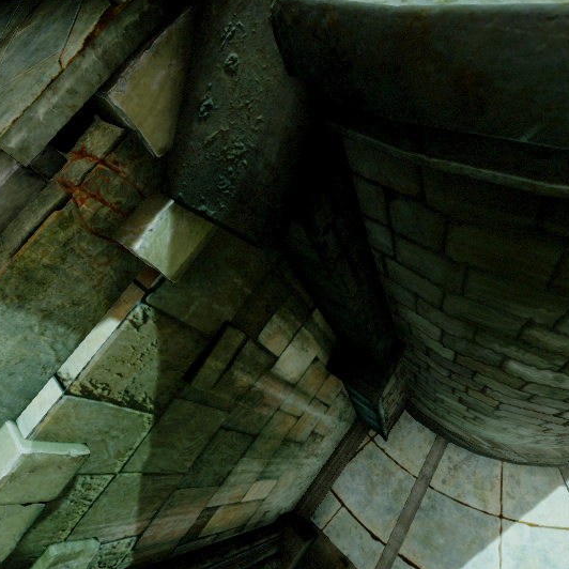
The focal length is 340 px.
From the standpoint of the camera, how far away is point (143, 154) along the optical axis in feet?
6.23

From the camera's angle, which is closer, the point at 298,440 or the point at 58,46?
the point at 58,46

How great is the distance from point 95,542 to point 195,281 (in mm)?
2383

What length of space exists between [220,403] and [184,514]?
161cm

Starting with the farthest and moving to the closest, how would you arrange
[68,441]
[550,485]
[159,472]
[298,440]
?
1. [550,485]
2. [298,440]
3. [159,472]
4. [68,441]

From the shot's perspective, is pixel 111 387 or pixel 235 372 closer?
pixel 111 387

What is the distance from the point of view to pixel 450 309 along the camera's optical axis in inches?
96.1

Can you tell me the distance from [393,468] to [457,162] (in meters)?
7.63

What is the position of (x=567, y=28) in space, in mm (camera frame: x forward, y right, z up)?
(729, 568, 512)

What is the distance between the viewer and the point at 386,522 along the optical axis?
679 cm

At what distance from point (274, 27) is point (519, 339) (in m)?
2.30

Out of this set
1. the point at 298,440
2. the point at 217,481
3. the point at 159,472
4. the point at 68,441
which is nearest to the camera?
the point at 68,441

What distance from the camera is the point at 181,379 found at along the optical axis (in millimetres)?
2687

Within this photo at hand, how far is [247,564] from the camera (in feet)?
16.8

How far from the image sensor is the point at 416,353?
165 inches

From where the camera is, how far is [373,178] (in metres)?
1.87

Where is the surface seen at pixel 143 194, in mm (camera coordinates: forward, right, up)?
(1999, -813, 515)

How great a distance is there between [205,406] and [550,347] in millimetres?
2694

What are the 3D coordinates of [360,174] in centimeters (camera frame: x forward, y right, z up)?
(193, 42, 60)

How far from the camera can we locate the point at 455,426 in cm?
701

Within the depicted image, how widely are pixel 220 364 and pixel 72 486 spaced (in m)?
1.34

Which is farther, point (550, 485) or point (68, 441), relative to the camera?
point (550, 485)

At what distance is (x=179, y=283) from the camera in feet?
7.44
